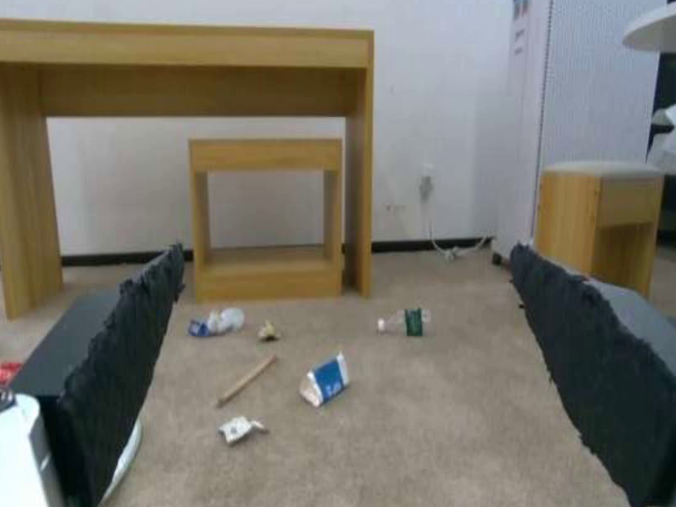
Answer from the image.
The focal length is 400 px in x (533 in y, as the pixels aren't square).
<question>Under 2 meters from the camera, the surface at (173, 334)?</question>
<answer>yep</answer>
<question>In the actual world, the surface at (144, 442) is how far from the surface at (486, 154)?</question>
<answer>2.09 meters</answer>
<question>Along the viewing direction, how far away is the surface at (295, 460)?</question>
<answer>It's 0.80 meters away.</answer>
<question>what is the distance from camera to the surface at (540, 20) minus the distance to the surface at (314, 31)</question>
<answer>About 0.26 meters further away.</answer>
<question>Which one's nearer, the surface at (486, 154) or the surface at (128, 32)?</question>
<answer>Should be the surface at (128, 32).</answer>
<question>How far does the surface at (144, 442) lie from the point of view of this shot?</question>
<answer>Depth: 0.83 meters.</answer>
